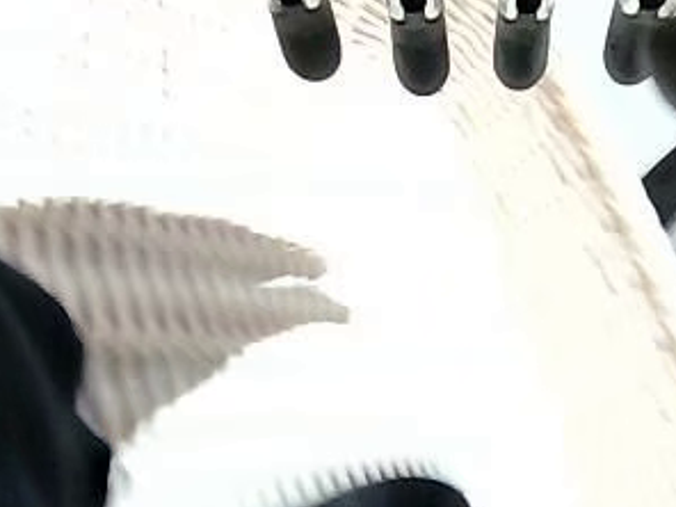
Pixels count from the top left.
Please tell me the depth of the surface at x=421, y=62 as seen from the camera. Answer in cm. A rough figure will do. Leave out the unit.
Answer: 17
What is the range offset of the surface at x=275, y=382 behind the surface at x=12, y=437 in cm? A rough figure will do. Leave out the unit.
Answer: 11
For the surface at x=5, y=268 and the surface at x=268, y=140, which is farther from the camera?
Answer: surface at x=268, y=140
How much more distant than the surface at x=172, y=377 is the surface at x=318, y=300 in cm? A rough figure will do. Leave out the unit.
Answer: 4
